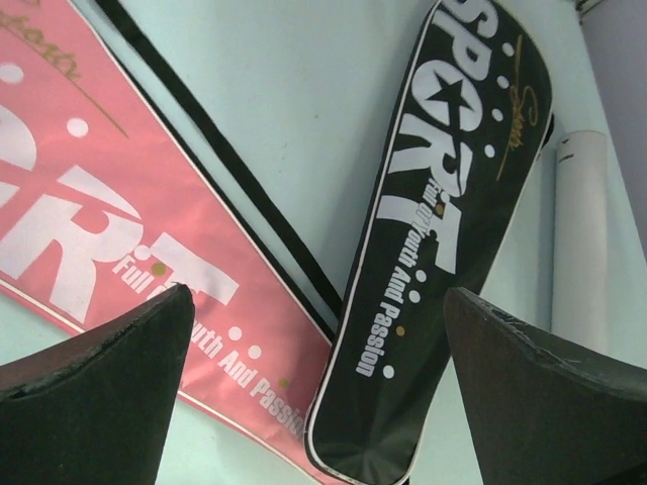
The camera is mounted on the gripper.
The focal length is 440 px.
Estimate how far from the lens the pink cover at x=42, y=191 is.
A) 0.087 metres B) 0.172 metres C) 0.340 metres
C
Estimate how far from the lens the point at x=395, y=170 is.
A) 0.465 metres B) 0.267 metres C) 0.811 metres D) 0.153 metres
A
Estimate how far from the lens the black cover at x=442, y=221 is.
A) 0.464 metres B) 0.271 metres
A
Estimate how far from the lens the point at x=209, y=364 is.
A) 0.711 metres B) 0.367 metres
B
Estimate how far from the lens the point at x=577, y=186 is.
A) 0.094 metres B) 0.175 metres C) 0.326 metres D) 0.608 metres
D
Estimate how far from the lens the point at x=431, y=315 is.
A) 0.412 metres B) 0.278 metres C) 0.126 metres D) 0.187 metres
A
